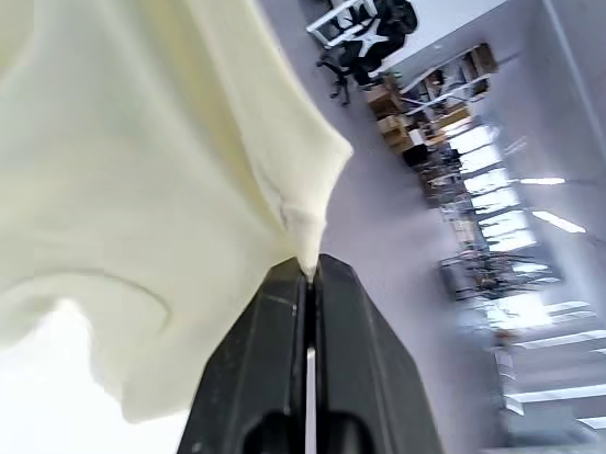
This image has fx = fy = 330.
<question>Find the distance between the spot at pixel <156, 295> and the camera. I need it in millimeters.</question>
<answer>146 millimeters</answer>
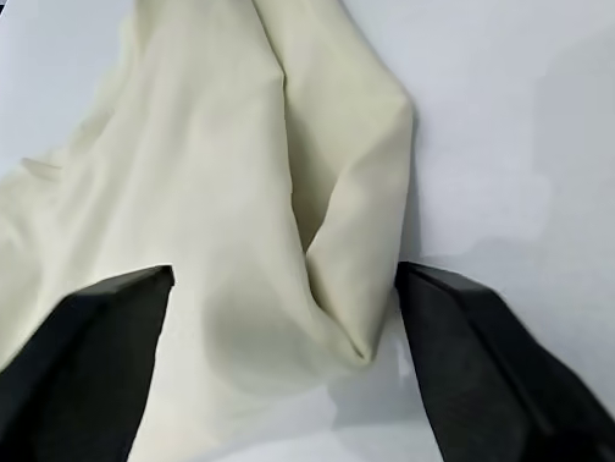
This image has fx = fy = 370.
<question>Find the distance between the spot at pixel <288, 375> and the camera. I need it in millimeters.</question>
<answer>98 millimeters</answer>
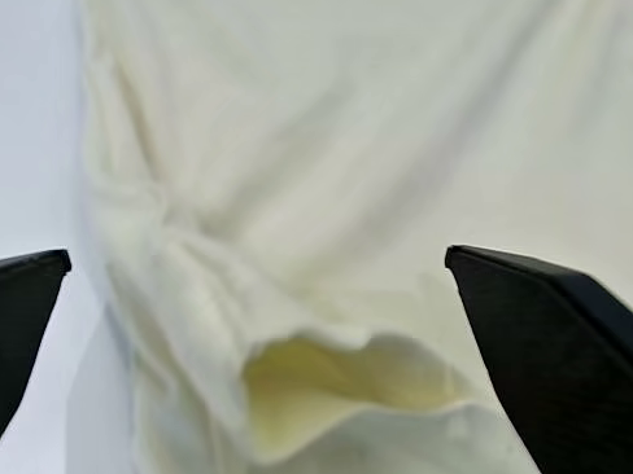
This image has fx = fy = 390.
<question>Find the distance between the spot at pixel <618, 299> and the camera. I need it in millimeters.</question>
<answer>64 millimeters</answer>
